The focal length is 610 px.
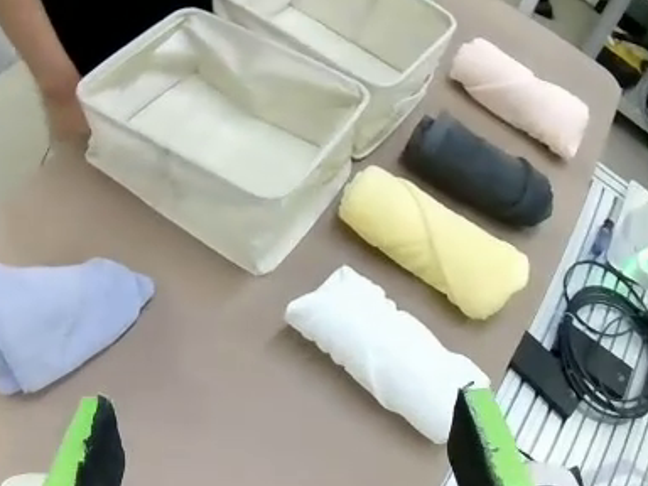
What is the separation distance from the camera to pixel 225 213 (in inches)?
24.72

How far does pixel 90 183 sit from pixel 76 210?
42 mm

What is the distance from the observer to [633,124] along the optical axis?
252.2cm

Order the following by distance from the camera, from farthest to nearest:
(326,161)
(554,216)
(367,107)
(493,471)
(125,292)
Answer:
(554,216)
(367,107)
(326,161)
(125,292)
(493,471)

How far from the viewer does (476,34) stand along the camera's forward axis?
1032 mm

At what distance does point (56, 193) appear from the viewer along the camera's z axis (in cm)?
68.3

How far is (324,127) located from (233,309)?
263 mm

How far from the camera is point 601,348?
90.7 centimetres

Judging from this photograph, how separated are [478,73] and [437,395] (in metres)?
0.518

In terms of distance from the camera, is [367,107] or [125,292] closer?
[125,292]

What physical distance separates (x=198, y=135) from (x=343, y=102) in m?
0.194

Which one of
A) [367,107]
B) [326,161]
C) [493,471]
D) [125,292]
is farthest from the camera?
[367,107]

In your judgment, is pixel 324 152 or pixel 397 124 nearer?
pixel 324 152

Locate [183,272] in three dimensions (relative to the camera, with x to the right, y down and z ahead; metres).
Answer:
(-0.157, 0.033, 0.670)

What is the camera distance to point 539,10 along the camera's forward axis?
296.1cm

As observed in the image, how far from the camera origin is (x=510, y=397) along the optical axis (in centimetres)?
84.0

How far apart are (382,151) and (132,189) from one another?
0.338 m

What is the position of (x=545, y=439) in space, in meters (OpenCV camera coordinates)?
(0.326, 0.283, 0.820)

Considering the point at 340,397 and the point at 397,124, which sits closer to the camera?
the point at 340,397

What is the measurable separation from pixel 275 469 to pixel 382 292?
0.705ft

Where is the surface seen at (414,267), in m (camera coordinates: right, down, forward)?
(0.106, 0.028, 0.710)

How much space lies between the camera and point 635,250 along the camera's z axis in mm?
1016

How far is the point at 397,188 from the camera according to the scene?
2.344ft
